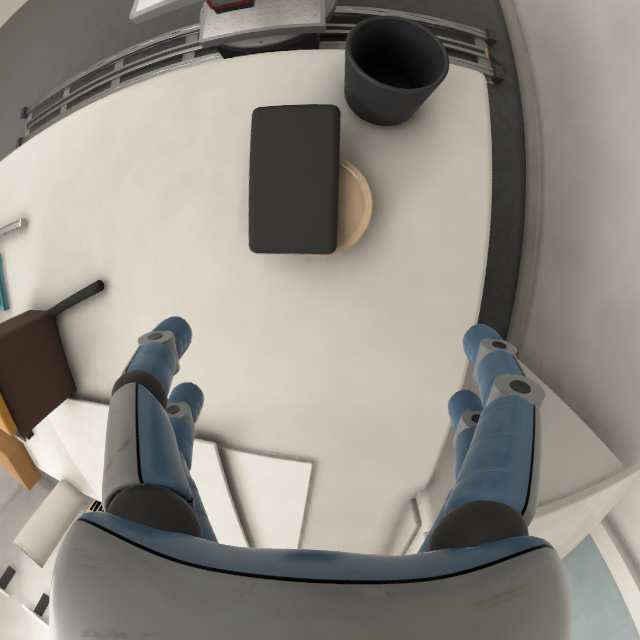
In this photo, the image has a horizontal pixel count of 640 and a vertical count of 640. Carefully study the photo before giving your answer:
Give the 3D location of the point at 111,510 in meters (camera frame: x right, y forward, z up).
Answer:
(-0.036, 0.032, -0.033)

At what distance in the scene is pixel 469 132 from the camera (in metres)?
0.241

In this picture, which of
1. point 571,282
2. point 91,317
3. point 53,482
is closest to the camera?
point 91,317

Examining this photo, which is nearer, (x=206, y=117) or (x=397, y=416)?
(x=206, y=117)

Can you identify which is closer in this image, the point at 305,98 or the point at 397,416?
the point at 305,98

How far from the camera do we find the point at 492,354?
9.3cm

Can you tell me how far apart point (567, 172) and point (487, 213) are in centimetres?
86.4

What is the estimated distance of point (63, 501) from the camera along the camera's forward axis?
47.2 cm

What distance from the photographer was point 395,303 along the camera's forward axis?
1.024ft

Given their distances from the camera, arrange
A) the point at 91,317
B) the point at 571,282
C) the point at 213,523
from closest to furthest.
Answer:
the point at 91,317, the point at 213,523, the point at 571,282

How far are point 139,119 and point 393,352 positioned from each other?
43.6 centimetres

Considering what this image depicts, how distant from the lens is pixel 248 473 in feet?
1.335

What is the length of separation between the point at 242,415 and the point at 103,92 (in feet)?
5.079

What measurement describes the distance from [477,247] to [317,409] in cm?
28.3

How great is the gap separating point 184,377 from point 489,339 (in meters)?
0.369

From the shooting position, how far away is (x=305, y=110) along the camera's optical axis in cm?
19.9

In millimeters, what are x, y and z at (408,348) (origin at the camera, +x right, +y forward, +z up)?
(106, 330, -34)

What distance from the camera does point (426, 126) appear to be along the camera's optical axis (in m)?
0.244

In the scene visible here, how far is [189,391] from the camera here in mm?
132

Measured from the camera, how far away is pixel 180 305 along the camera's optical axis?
32.5 cm

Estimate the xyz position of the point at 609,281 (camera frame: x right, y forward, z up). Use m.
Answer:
(0.850, 0.525, 0.113)

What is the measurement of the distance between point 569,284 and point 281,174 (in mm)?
1018
